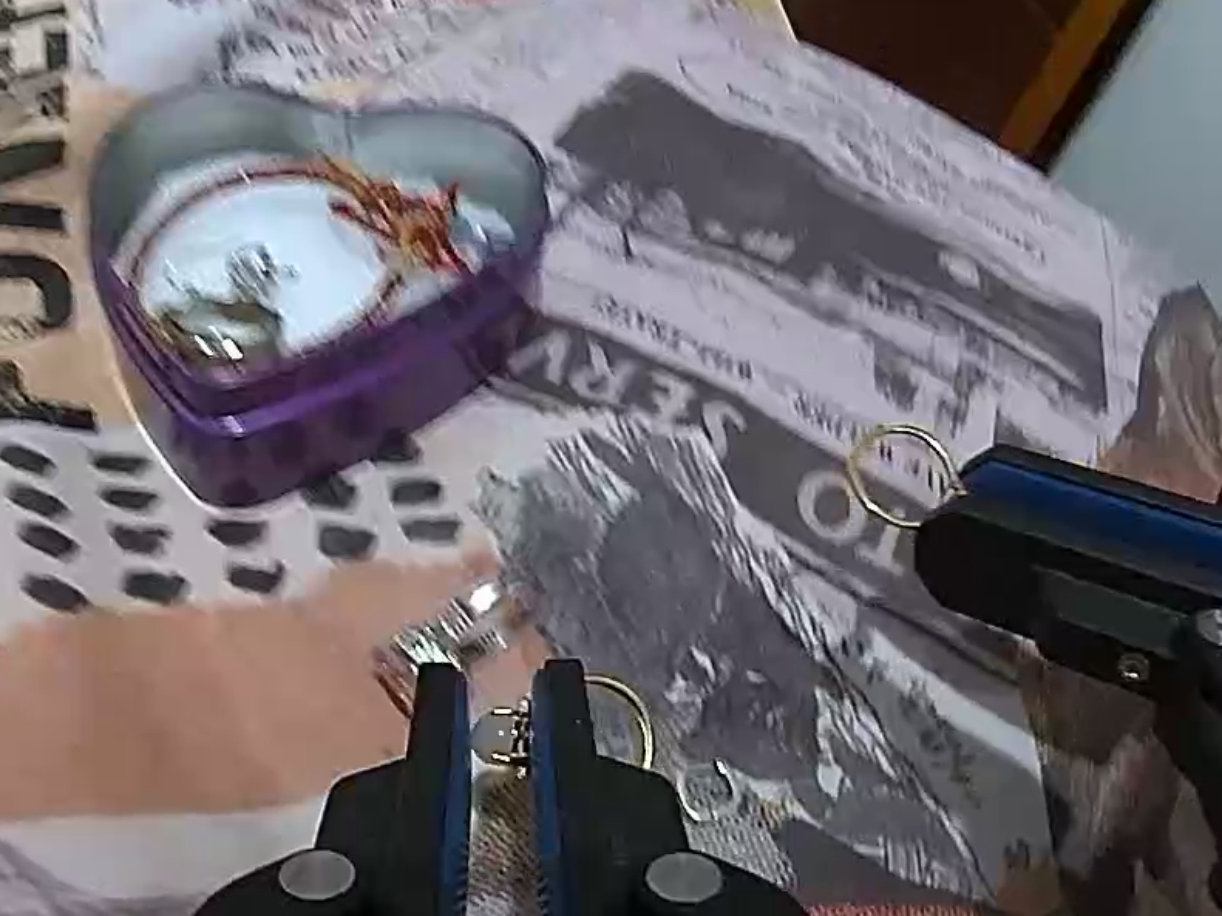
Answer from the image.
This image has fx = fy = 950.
The z-distance from the camera to the heart-shaped tin located at (311, 277) is 18.6 cm.
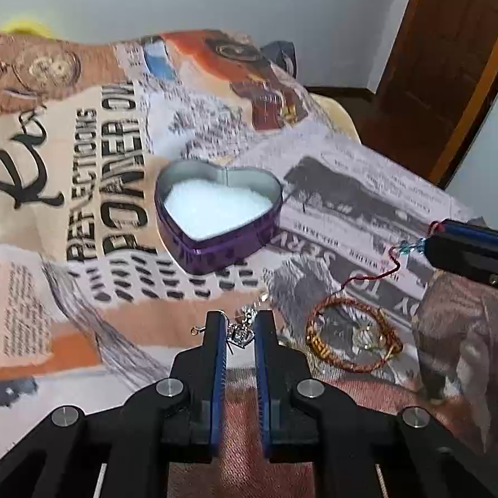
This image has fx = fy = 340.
The z-distance from the camera to the purple heart-shaped tin located at (208, 255) is 23.0 cm.
